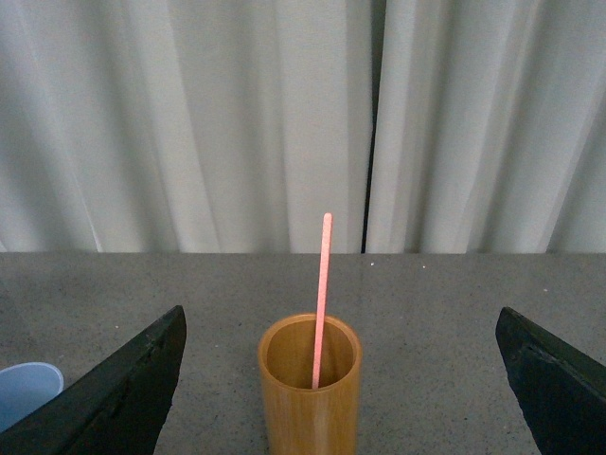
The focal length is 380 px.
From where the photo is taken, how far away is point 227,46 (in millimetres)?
491

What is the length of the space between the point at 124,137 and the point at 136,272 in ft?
0.702

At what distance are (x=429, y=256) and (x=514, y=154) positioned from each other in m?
0.209

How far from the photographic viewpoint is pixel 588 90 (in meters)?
0.497

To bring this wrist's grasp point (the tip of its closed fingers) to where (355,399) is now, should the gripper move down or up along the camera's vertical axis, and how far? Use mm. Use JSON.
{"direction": "down", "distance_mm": 104}

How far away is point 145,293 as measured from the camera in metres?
0.563

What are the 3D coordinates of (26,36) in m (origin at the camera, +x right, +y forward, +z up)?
(-0.354, 0.476, 0.249)

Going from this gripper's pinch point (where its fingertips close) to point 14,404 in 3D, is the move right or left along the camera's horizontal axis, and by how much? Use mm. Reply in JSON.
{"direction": "left", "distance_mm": 246}

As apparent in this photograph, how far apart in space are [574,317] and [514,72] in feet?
1.121

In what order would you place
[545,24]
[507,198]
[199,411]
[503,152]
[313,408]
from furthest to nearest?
[507,198], [503,152], [545,24], [199,411], [313,408]

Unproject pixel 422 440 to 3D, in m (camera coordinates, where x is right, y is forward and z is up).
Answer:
(0.114, 0.359, -0.200)

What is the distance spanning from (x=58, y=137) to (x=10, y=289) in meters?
0.246

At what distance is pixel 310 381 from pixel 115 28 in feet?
1.687

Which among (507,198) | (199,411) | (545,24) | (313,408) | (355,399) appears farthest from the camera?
(507,198)

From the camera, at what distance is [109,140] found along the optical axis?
0.566m

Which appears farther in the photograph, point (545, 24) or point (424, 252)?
point (424, 252)

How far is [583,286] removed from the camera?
562 mm

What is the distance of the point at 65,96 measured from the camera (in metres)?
0.519

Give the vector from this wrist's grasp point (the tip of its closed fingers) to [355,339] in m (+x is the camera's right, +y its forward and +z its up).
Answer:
(0.032, 0.192, -0.061)

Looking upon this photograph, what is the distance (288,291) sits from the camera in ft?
1.839

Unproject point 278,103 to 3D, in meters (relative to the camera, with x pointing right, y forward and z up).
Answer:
(-0.036, 0.544, 0.186)

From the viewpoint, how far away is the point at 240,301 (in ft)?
1.783

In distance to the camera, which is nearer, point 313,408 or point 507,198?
point 313,408

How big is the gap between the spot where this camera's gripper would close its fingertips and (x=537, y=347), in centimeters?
4.8

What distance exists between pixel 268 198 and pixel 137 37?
29.4 cm

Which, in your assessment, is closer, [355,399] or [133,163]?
[355,399]

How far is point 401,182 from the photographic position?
0.580 meters
